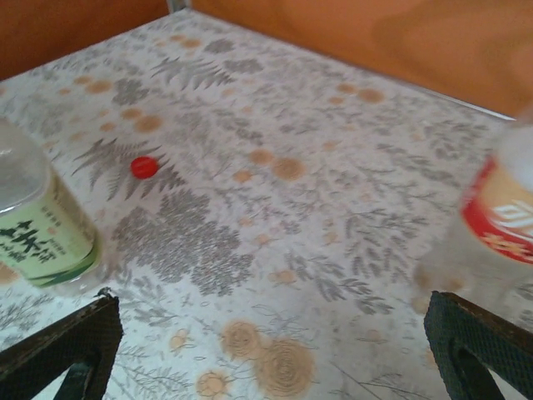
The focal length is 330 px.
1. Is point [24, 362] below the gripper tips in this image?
yes
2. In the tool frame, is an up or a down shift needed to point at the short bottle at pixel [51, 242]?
down
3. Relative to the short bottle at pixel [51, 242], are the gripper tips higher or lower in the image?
lower
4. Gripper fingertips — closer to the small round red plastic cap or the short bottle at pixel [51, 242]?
the short bottle
